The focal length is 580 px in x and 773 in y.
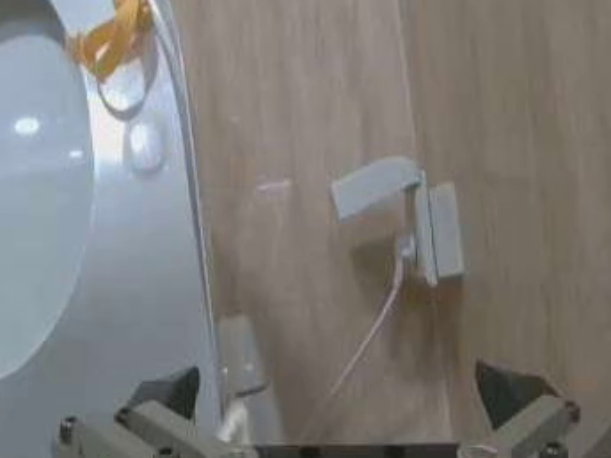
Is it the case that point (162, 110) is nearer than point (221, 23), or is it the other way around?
point (162, 110)

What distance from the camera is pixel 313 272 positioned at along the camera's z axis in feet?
2.739

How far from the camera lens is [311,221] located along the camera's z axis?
84.9cm

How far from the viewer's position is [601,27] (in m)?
0.366

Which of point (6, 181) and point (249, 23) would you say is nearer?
point (6, 181)

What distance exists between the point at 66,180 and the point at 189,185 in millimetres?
145

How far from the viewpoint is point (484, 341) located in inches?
24.87

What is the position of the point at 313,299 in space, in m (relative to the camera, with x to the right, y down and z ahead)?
(0.013, 0.075, 0.827)

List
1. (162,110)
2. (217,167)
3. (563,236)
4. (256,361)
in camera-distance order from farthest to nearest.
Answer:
(217,167), (256,361), (162,110), (563,236)

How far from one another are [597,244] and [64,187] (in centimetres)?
46.1

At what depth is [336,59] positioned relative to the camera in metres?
0.870

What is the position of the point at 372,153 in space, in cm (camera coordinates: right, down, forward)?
(10.2, -8.5, 86.1)

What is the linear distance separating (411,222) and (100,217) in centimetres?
39.9

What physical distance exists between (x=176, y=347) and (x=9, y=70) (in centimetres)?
29.9

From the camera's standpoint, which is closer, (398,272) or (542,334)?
(542,334)

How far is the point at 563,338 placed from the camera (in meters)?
0.448

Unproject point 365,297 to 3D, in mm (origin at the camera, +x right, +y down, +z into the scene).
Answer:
(87, 73, 826)

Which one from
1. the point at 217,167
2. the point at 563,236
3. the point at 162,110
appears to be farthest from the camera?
the point at 217,167

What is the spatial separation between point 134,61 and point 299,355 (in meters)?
0.411

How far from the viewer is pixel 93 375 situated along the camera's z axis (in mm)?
465

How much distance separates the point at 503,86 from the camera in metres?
0.522

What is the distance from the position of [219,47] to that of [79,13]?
334 millimetres

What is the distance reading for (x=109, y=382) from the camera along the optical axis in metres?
0.466
